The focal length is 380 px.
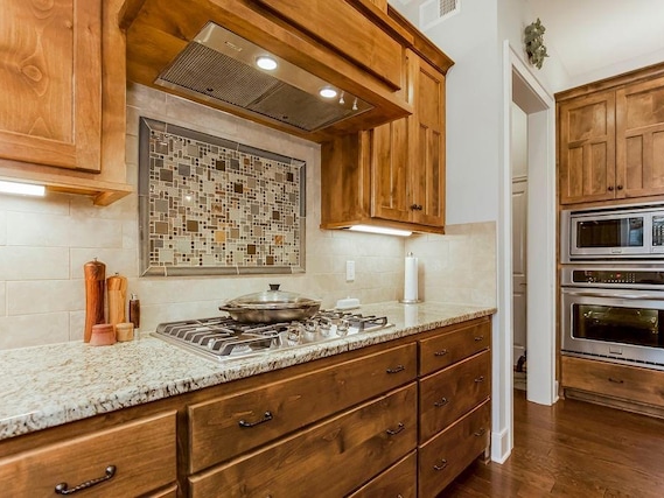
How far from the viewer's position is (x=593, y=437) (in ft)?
8.23

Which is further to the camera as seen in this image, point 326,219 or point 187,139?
point 326,219

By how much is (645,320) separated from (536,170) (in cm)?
141

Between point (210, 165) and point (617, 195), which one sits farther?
point (617, 195)

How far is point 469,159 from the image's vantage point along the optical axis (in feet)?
7.80

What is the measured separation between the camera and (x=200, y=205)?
1.60 m

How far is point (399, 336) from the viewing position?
1.49 meters

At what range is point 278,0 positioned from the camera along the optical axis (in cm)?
122

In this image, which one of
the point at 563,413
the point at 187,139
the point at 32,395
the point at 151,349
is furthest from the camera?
the point at 563,413

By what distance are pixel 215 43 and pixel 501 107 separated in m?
1.78

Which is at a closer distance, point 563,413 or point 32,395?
point 32,395

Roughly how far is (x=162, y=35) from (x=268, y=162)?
766 mm

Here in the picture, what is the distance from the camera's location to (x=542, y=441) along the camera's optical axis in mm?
2468

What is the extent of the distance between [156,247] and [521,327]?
12.0 feet

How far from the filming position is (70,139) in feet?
3.32

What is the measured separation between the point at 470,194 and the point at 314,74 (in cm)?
139

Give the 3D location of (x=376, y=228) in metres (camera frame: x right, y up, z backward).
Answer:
(0.26, 0.12, -2.18)

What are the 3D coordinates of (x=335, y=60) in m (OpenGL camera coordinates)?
(0.01, 0.70, -1.39)

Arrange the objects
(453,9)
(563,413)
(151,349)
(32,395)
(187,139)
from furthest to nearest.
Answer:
(563,413)
(453,9)
(187,139)
(151,349)
(32,395)

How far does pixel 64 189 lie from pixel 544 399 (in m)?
3.53

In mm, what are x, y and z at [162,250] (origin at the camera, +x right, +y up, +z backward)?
(-667, -5, -1491)

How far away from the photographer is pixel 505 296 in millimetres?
2265

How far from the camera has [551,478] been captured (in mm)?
2045
